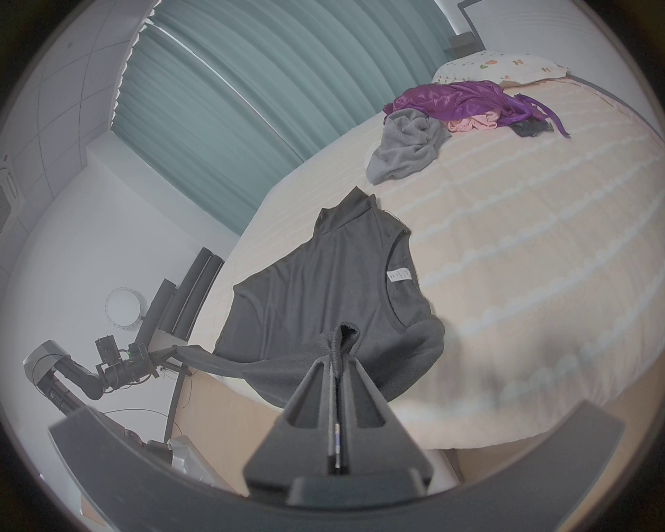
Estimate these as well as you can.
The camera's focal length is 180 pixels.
Could you work out the distance between the surface at x=336, y=268 and the surface at x=434, y=147? Round it. 14 inches
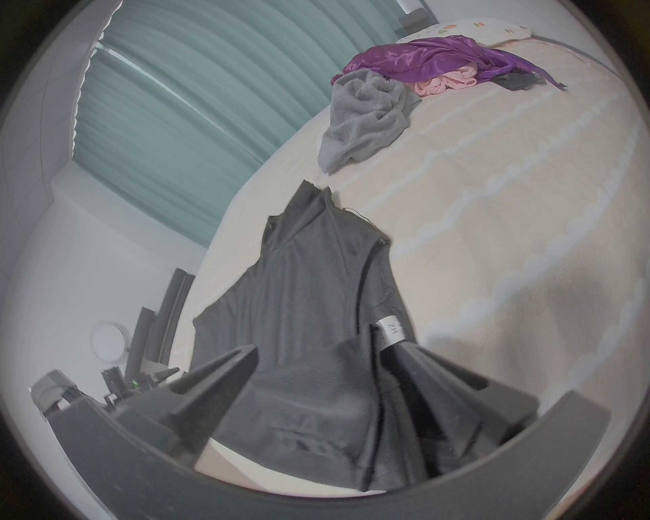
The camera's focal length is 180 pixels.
Could you work out the distance between the surface at x=452, y=174 and the surface at x=178, y=165? Round it. 87 inches
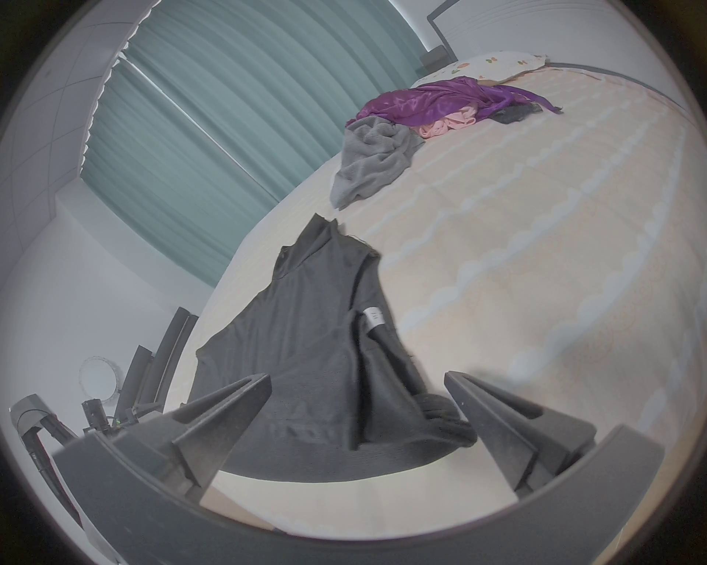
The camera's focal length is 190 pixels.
Could you work out the distance between the surface at x=261, y=157 and the surface at x=287, y=122? Round it. 14 inches
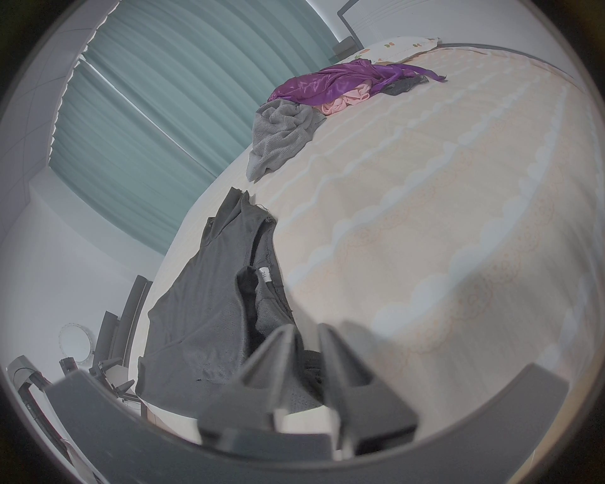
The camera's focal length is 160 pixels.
Could you work out the distance between the surface at x=427, y=133 and the surface at x=438, y=302? Round it. 7 inches
